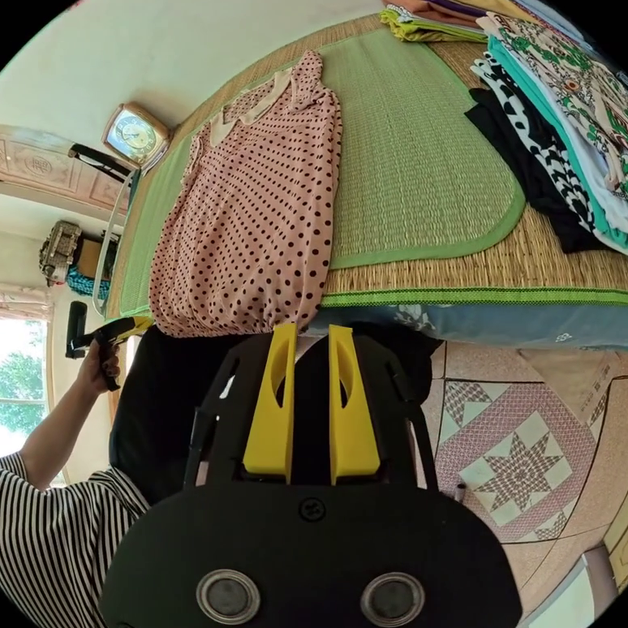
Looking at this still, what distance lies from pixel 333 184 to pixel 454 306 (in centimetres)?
19.1

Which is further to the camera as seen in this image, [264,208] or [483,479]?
[483,479]

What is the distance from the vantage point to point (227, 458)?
0.183 ft

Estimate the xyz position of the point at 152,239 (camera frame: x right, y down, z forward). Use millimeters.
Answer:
(-525, -253, 618)

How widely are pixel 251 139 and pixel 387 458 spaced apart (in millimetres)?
560

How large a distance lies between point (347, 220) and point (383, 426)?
22.3cm

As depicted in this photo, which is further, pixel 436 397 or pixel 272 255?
pixel 436 397

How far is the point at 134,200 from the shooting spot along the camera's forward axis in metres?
0.963

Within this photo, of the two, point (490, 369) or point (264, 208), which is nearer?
point (264, 208)

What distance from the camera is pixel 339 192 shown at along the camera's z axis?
0.825ft

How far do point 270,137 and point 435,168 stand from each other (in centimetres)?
28.9

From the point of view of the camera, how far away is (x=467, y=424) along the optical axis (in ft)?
1.832

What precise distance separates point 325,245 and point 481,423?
2.316ft

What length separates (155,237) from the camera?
603 millimetres

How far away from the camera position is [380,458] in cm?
5.8

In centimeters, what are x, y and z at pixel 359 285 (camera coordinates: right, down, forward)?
(4.5, -2.9, 22.8)

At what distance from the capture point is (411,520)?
37 mm

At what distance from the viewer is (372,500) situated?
0.139 ft

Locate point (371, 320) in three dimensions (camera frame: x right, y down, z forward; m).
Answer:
(0.067, 0.007, 0.263)

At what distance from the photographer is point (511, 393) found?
19.56 inches

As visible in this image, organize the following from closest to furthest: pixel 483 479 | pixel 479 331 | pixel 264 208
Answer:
pixel 479 331 < pixel 264 208 < pixel 483 479

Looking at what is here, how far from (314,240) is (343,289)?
0.060 meters

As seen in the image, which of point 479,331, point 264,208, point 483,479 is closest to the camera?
point 479,331
